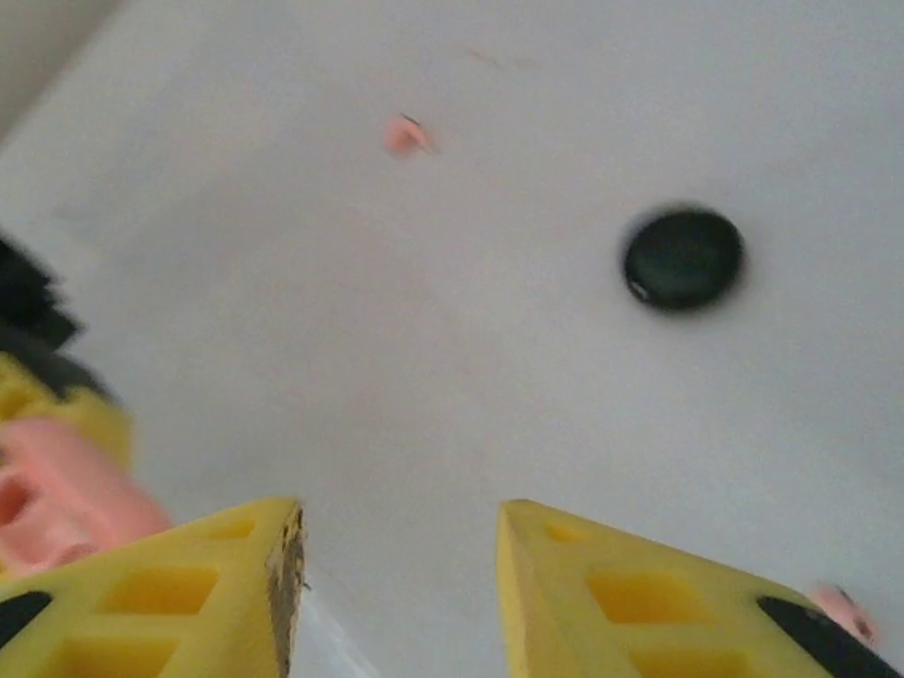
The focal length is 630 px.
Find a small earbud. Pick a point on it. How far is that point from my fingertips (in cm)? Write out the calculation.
Where the fingertips would meet: pixel (399, 527), depth ≈ 9.4 cm
Small earbud: pixel (405, 134), depth ≈ 37.1 cm
Forward = object depth - fingertip depth = 37.1 - 9.4 = 27.7 cm
Right of the fingertips ≈ 0.7 cm
Down from the fingertips ≈ -13.3 cm
Total distance = sqrt(forward^2 + right^2 + down^2) = sqrt(27.7^2 + 0.7^2 + (-13.3)^2) = 30.7 cm
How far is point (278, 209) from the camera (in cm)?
40.6
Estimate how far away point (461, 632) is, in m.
0.257
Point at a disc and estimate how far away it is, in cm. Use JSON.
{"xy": [681, 257], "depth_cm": 26.2}
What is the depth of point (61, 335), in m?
0.225
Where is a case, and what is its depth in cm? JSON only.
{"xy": [43, 503], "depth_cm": 16.9}
